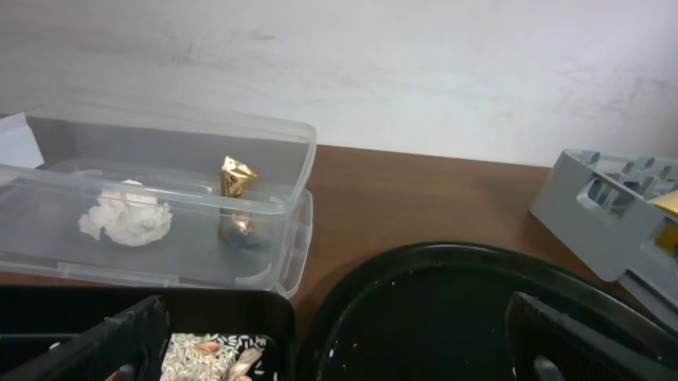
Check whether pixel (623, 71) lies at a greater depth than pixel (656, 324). yes
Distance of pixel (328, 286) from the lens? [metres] around 0.336 m
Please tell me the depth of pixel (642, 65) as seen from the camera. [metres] around 0.611 m
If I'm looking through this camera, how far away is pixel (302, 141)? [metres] around 0.405 m
